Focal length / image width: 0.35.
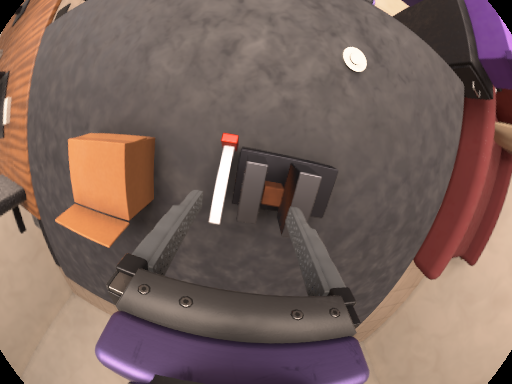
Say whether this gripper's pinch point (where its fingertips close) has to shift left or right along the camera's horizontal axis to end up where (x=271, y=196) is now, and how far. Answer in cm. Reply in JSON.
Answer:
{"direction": "right", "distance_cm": 3.2}

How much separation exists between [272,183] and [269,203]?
3.1 cm

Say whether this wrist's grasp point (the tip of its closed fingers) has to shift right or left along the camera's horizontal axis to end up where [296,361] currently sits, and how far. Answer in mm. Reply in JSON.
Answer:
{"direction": "right", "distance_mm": 21}

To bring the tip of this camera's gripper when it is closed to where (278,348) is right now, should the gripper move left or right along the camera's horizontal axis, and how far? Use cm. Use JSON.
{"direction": "right", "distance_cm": 1.6}

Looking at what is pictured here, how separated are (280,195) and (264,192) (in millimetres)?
23

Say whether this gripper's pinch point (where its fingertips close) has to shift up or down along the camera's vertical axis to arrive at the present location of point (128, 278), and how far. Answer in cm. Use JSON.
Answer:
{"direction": "down", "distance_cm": 2.1}

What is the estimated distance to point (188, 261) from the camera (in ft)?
1.218

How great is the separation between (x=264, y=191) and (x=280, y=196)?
2.4cm

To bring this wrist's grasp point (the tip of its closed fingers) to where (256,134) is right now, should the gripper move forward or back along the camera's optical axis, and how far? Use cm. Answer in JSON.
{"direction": "forward", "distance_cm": 11.2}

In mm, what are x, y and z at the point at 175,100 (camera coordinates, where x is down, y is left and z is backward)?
(-152, 134, -255)

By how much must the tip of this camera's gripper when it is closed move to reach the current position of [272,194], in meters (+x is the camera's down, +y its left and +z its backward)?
(-0.010, -0.033, -0.087)

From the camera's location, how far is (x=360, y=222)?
343 millimetres

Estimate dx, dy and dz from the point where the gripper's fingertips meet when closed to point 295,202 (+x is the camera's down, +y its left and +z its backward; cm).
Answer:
(-0.2, -5.5, -3.8)

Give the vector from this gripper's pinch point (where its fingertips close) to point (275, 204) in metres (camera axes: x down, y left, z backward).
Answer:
(0.004, -0.038, -0.092)

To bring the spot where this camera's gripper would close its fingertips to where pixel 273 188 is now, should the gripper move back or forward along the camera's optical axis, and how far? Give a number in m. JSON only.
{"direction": "forward", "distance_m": 0.084}

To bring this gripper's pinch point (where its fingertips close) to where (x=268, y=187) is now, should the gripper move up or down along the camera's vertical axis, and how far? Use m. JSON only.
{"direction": "up", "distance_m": 0.020}

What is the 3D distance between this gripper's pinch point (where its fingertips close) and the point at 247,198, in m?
0.054

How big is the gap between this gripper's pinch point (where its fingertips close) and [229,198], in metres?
0.155

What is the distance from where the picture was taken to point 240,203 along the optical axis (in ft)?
0.732

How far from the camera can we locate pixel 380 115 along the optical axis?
0.264 metres
